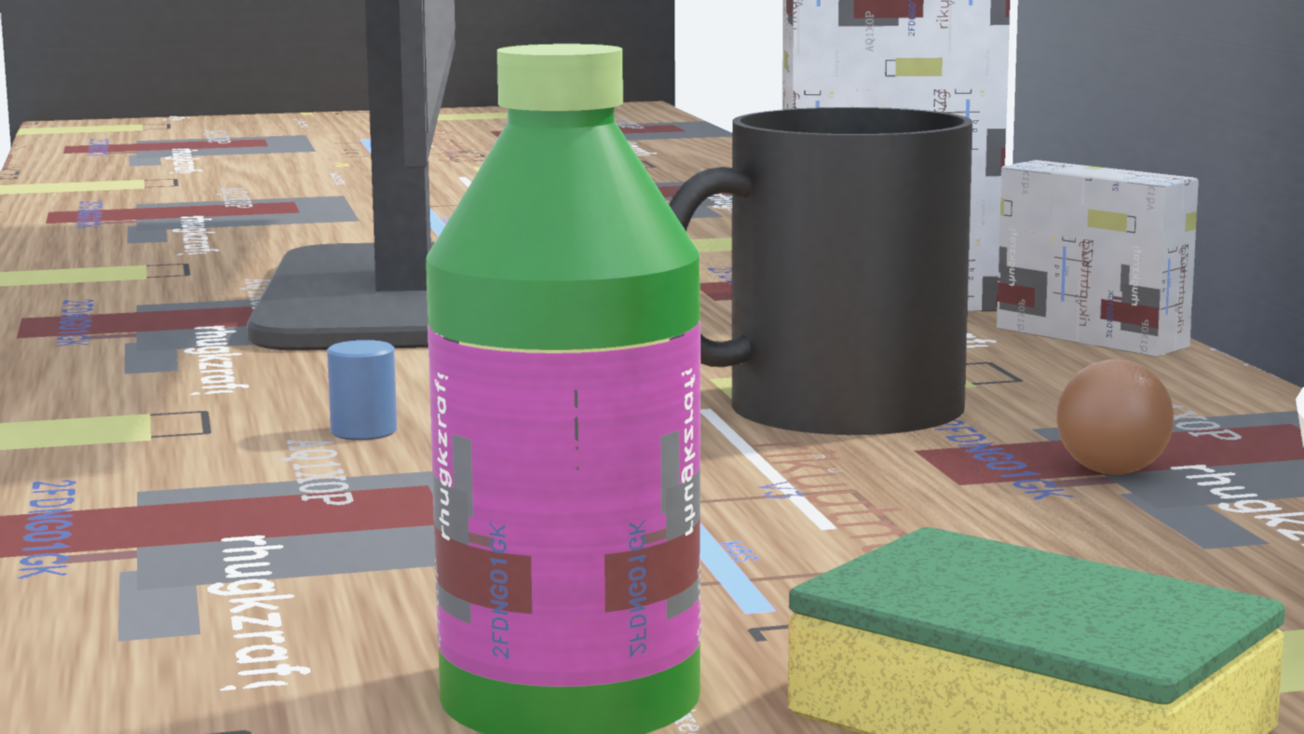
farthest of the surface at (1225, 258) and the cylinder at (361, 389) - The surface at (1225, 258).
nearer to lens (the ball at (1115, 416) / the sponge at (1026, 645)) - The sponge.
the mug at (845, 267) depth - 78 centimetres.
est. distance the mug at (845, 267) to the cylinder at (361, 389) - 18 centimetres.
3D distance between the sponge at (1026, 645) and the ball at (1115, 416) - 25 centimetres.
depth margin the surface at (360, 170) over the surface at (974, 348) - 55 centimetres.
